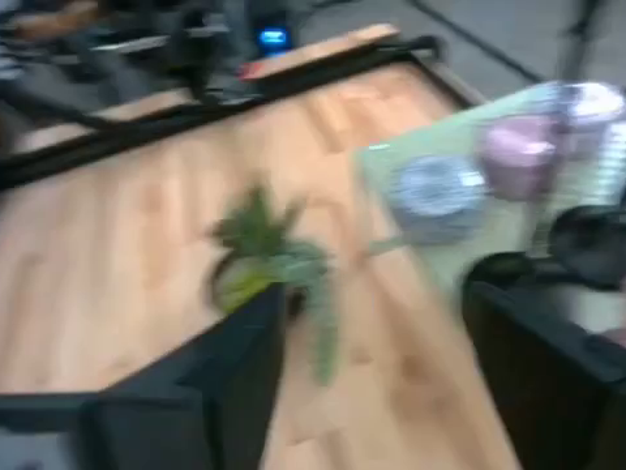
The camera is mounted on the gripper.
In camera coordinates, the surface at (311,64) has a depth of 784 millimetres.
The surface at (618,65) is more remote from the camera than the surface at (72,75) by 1453 millimetres.
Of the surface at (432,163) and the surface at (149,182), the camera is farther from the surface at (149,182).
